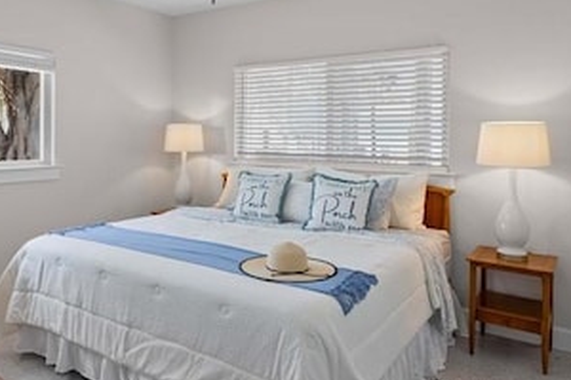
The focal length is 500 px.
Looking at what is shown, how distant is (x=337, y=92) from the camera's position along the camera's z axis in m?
4.11

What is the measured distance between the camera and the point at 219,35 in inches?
181

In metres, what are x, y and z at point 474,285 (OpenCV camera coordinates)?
(1.10, 0.55, 3.27)

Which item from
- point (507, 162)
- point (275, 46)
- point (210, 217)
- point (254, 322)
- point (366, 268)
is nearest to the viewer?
point (254, 322)

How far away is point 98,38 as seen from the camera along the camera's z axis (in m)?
4.04

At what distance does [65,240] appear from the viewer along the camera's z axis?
2698 millimetres

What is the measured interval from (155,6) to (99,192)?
6.05 feet

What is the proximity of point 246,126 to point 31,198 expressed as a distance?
1.97 metres

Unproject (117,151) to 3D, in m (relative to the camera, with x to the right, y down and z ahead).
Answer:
(-1.57, -0.37, 4.36)

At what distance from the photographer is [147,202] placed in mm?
4779

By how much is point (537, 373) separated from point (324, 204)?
1.49 meters

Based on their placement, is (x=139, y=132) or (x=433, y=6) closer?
(x=433, y=6)

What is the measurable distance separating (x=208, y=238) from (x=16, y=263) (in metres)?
1.13

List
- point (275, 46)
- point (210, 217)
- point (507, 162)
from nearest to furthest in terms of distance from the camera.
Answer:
point (507, 162) → point (210, 217) → point (275, 46)

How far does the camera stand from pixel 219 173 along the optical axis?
15.7 feet

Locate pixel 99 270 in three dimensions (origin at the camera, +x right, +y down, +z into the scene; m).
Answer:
(-0.95, 0.40, 2.44)

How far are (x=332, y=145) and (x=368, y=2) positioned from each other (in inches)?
46.3

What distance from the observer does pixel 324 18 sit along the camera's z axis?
4090 mm

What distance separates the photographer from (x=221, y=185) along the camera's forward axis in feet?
15.6

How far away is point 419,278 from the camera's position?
114 inches

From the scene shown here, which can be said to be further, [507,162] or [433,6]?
[433,6]

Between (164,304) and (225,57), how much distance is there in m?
2.96
